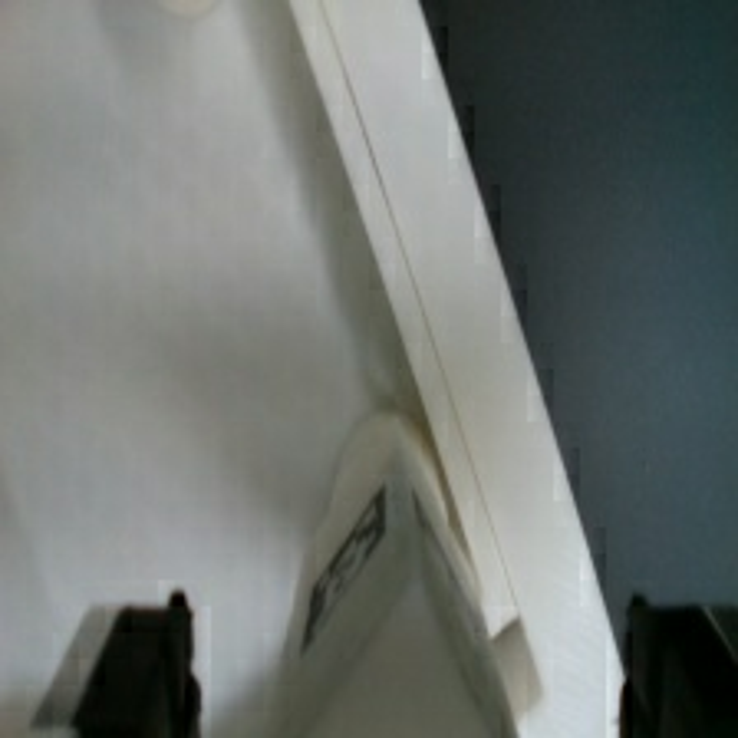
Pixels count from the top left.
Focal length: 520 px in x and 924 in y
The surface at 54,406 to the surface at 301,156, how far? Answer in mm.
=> 88
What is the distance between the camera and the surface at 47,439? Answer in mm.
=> 161
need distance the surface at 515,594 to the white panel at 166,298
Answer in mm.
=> 111
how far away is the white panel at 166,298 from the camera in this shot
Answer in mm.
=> 157
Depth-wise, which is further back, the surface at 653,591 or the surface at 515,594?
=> surface at 653,591
